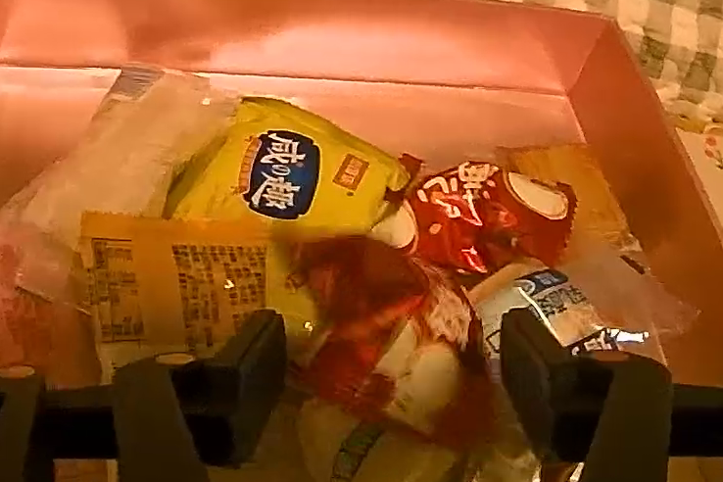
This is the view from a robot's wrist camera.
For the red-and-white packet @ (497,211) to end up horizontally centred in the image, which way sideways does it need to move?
left
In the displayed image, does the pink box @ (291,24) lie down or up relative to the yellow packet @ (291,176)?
up
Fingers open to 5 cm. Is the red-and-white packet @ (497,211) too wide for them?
Nope.
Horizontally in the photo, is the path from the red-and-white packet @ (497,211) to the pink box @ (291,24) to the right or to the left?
left
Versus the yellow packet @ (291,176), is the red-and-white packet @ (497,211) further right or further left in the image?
right
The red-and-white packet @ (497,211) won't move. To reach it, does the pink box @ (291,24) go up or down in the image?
down
